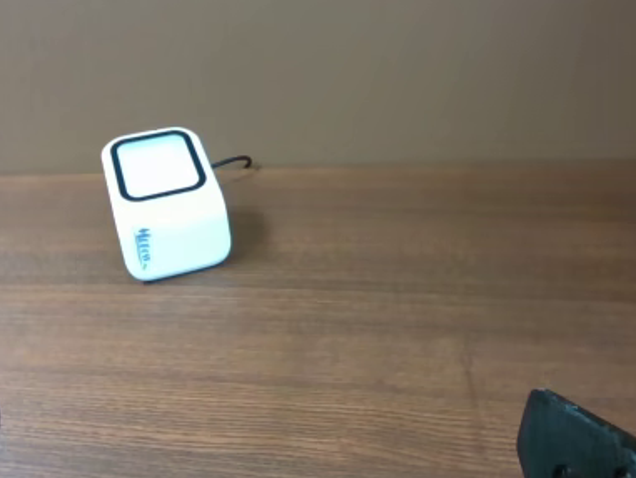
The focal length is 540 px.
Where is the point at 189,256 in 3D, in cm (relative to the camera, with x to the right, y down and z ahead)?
(-10.6, 1.4, 43.5)

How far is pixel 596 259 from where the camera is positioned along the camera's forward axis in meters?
0.444

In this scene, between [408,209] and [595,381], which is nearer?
[595,381]

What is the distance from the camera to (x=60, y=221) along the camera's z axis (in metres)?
0.528

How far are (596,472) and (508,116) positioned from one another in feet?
1.823

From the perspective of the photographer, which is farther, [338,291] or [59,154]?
[59,154]

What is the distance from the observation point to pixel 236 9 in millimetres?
534

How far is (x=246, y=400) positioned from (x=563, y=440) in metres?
0.260

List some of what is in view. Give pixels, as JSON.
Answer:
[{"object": "thin cable", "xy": [244, 159]}]

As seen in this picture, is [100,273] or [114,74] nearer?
[100,273]

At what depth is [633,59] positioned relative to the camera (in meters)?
0.552

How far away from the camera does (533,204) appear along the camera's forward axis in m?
0.525

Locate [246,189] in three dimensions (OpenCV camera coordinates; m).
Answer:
(-0.078, -0.053, 0.577)

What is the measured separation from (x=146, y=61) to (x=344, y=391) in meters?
0.420

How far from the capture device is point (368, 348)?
14.31 inches

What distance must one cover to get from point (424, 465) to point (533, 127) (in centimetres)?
42.0

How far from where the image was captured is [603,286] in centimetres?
41.6

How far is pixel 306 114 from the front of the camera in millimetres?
592
